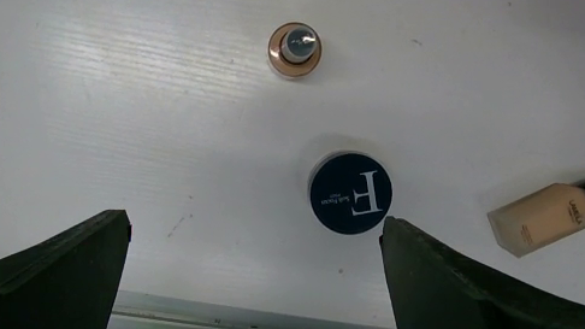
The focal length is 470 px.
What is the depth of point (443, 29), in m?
0.37
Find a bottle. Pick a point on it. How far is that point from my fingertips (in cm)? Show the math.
Where the fingertips would meet: at (251, 225), depth ≈ 14.9 cm
Bottle: at (555, 212), depth ≈ 36.0 cm
Ahead = object depth - fingertip depth = 36.0 - 14.9 = 21.1 cm
Right of the fingertips ≈ 22.5 cm
Down from the fingertips ≈ 1.5 cm
Total distance = sqrt(ahead^2 + right^2 + down^2) = sqrt(21.1^2 + 22.5^2 + 1.5^2) = 30.9 cm
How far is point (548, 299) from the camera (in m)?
0.08
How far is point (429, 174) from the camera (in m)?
0.38
